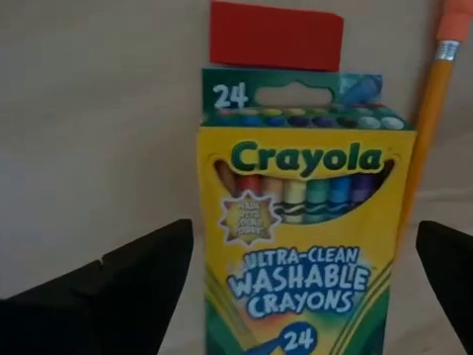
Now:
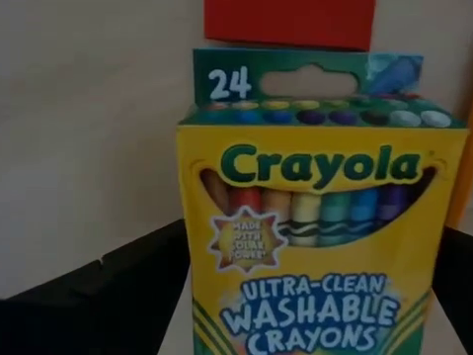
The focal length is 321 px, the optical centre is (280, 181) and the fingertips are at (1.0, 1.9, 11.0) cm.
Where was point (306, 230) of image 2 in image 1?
[295, 210]
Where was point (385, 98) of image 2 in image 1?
[356, 107]
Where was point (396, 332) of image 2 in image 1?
[368, 296]
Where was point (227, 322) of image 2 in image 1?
[232, 287]
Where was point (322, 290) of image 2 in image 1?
[308, 260]
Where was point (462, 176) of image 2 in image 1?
[413, 170]
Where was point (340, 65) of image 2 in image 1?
[318, 82]
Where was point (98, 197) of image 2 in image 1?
[115, 190]
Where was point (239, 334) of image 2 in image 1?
[241, 298]
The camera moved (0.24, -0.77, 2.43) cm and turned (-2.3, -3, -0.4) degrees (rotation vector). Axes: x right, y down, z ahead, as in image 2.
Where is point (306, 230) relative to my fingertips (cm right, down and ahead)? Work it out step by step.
In image 1: (295, 210)
Lens distortion: small
Corrected for the turn = (295, 210) rotated by (2.3, 3, 0.4) degrees = (312, 197)
Shift in y = 197 - 230 = -33 px
Pixels from centre = 197 - 181 = 16 px
Depth = (focal length * move down - pixels from centre * move ahead) / shift = (321 * (-0.77) - 16 * 2.43) / (-33) = (-247.17 - 38.88) / (-33) = -286.05 / (-33) = 8.7 cm
Right of the camera = (x - centre x) * depth / focal length = (306 - 280) * 8.7 / 321 = 0.7 cm
Down from the camera = (y - centre y) * depth / focal length = (230 - 181) * 8.7 / 321 = 1.3 cm
From the fingertips = (right, down, depth) - fingertips = (0.7, 1.3, 8.7) - (1.0, 1.9, 11.0) = (-0.3, -0.6, -2.3) cm
Would closing now pinch that exact spot? maybe
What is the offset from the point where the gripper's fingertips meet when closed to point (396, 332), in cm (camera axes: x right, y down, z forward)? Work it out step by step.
In image 1: (368, 296)
Lens distortion: small
Corrected for the turn = (368, 296) rotated by (2.3, 3, 0.4) degrees = (384, 284)
Shift in y = 284 - 332 = -48 px
Pixels from centre = 284 - 181 = 103 px
Depth = (focal length * move down - pixels from centre * move ahead) / shift = (321 * (-0.77) - 103 * 2.43) / (-48) = (-247.17 - 250.29) / (-48) = -497.46 / (-48) = 10.4 cm
Right of the camera = (x - centre x) * depth / focal length = (396 - 280) * 10.4 / 321 = 3.8 cm
Down from the camera = (y - centre y) * depth / focal length = (332 - 181) * 10.4 / 321 = 4.9 cm
From the fingertips = (right, down, depth) - fingertips = (3.8, 4.9, 10.4) - (1.0, 1.9, 11.0) = (2.8, 3.0, -0.6) cm
Would closing now pinch that exact spot? no
